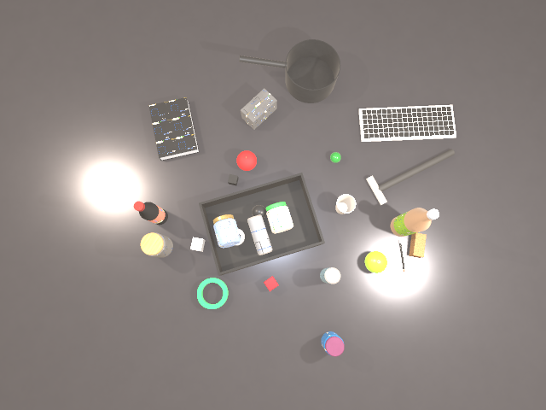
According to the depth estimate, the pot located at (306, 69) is 5 ft from the camera.
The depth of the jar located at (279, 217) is 4 ft.
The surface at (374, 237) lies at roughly 5 ft from the camera.
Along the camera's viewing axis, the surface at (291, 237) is 5 ft out.
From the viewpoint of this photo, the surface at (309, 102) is 5 ft away.
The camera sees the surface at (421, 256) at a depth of 4 ft.
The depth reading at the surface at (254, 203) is 5 ft.
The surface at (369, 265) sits 4 ft from the camera.
